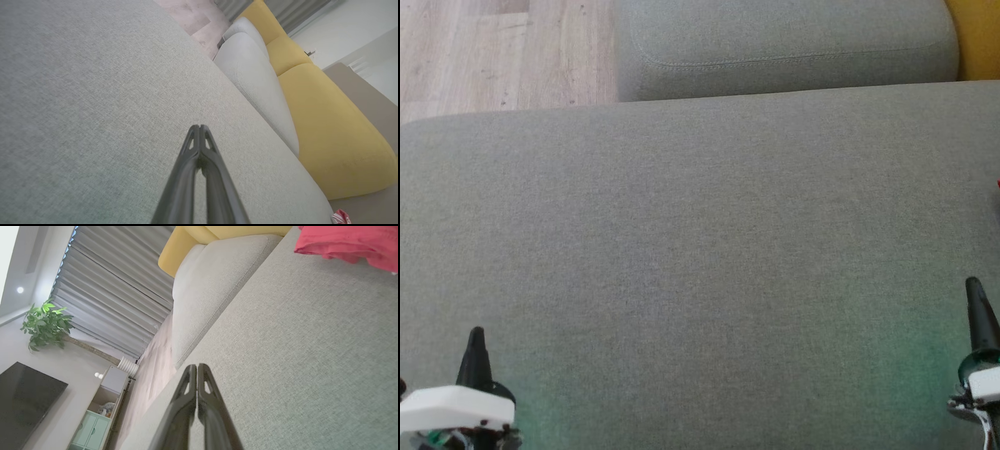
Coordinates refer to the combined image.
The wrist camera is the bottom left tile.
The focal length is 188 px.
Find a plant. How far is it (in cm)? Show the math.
Position in the image: (44, 325)
Edge pixels: (34, 351), (56, 306)
Size in pixels = sqrt((56 - 34)^2 + (351 - 306)^2) = 50 px
Actual size ≈ 82.0 cm
Distance = focal length * actual size / size in pixels = 188 * 82.0 / 50 = 308.3 cm
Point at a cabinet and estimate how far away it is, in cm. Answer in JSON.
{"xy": [92, 431], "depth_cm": 214.5}
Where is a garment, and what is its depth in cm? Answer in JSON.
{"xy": [367, 234], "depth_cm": 12.8}
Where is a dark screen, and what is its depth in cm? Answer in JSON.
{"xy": [4, 412], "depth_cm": 198.5}
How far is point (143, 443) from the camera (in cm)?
42.5
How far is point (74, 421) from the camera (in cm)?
242.0
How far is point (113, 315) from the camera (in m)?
3.79
